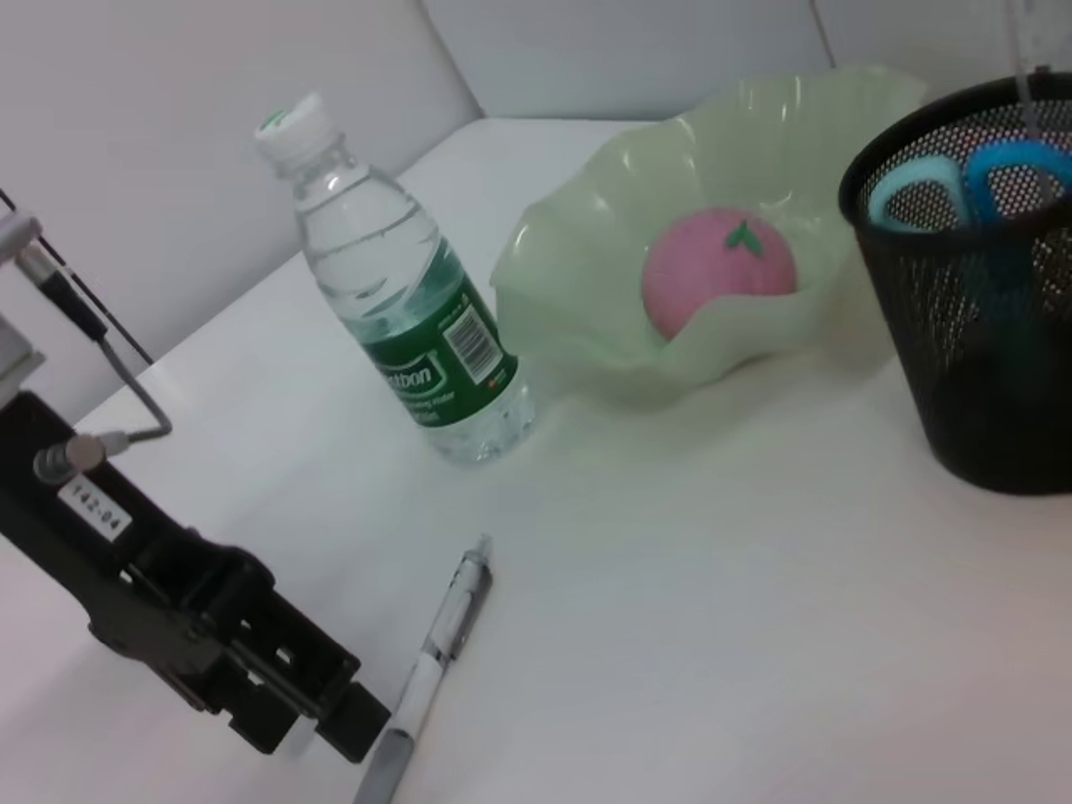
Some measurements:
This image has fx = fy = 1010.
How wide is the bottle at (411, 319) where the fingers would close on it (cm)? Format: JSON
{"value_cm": 5.8}

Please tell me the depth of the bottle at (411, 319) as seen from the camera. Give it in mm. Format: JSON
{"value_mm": 437}

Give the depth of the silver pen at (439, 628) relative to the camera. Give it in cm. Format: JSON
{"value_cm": 39.6}

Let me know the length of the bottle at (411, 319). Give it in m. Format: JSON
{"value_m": 0.178}

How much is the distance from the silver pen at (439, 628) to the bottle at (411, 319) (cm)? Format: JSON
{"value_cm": 13.2}

